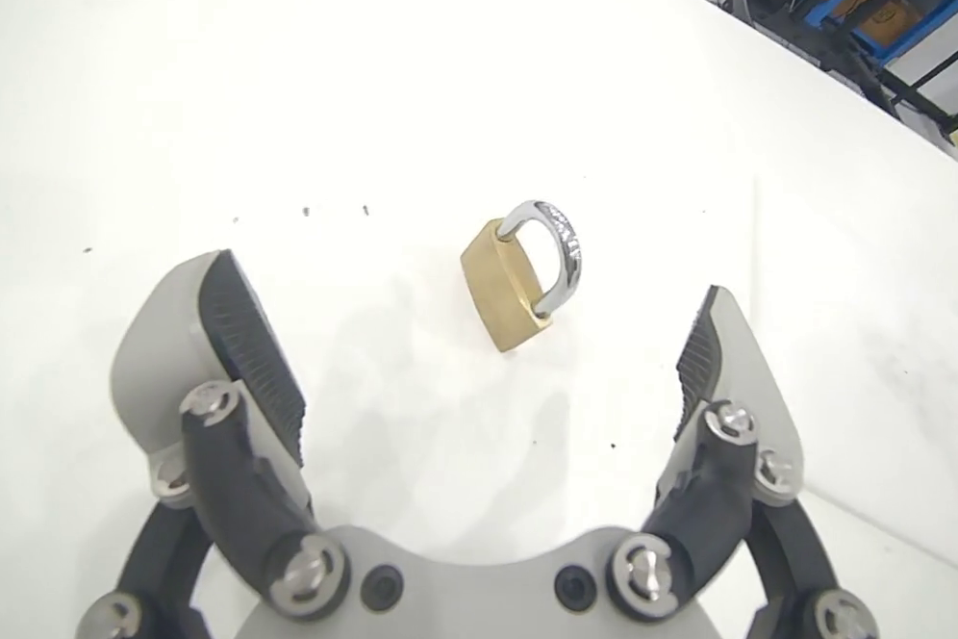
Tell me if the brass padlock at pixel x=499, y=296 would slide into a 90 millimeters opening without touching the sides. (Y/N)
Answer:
Y
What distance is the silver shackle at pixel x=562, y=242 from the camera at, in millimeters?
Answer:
144 millimeters
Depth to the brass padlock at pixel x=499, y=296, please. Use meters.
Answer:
0.176 meters
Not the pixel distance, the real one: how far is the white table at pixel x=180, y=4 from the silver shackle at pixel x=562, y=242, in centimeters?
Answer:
20.4 centimeters
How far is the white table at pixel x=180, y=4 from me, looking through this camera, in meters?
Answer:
0.199 meters
